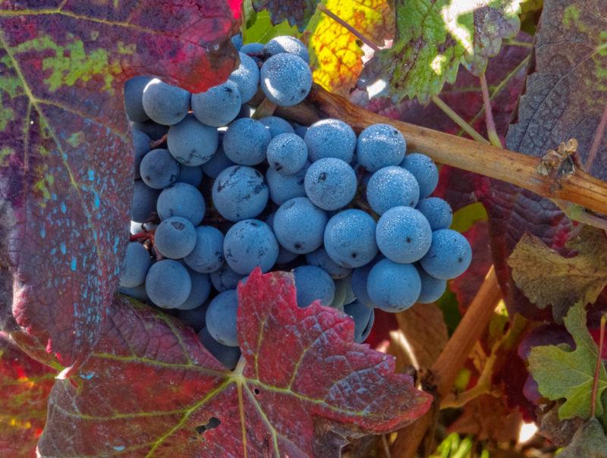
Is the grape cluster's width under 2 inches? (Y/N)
N.
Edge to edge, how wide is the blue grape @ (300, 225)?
0.6 inches.
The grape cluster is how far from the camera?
11.3 inches.
